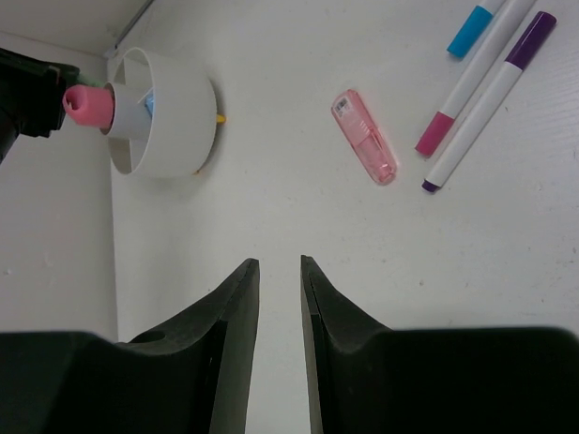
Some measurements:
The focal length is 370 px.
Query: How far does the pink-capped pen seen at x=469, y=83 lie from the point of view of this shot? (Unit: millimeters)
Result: 240 mm
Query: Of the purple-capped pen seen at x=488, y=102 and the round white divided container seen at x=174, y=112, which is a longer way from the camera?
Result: The round white divided container
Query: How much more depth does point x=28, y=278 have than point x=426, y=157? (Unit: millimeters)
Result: 408 mm
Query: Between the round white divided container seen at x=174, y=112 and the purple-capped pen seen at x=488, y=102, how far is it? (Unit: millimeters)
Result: 315 mm
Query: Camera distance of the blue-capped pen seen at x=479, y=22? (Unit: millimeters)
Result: 235 mm
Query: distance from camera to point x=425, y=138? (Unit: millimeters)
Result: 262 mm
